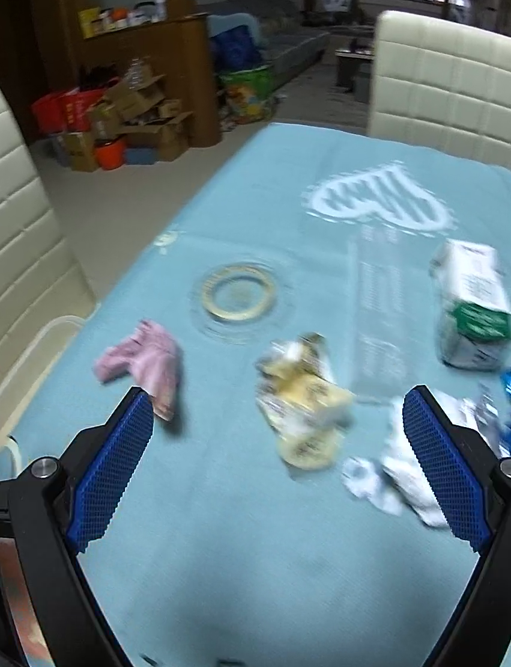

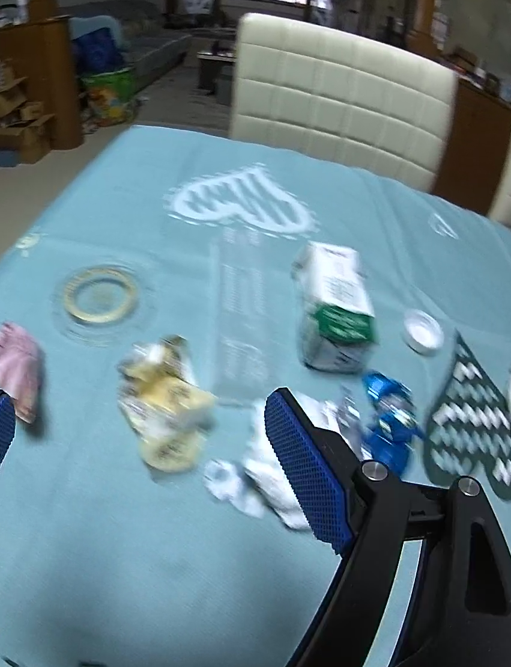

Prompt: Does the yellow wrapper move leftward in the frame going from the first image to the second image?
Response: Yes.

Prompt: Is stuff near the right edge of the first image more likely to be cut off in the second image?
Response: No.

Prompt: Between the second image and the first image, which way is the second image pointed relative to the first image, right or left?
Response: Right.

